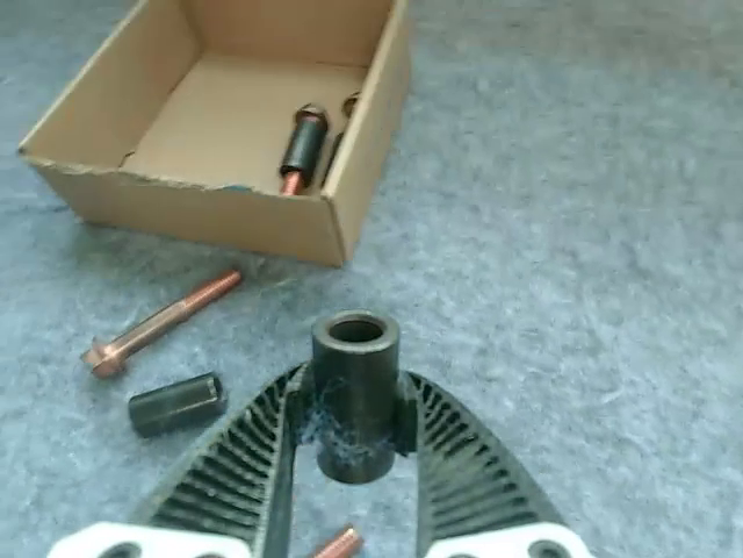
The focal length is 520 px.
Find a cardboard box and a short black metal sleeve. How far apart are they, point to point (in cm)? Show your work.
Cardboard box: at (164, 140), depth ≈ 30.6 cm
Short black metal sleeve: at (192, 401), depth ≈ 20.4 cm
Offset across the image ≈ 13.9 cm
Depth offset = 30.6 - 20.4 = 10.2 cm
Distance = √(offset across the image² + depth offset²) = √(13.9² + 10.2²) = 17.2 cm
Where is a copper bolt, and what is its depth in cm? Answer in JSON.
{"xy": [107, 357], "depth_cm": 21.6}
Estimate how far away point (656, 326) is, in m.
0.221
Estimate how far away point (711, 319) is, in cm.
22.1
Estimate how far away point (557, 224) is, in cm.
25.4
